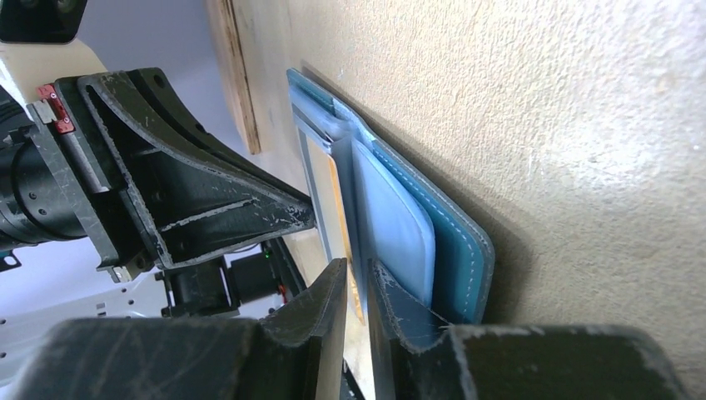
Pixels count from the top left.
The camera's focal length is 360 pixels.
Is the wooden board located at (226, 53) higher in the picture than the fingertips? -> yes
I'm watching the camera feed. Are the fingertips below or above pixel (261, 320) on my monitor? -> above
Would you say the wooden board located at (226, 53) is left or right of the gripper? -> left
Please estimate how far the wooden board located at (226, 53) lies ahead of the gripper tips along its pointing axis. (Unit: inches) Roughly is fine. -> 13
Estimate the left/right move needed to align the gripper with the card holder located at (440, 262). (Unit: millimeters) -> right 24
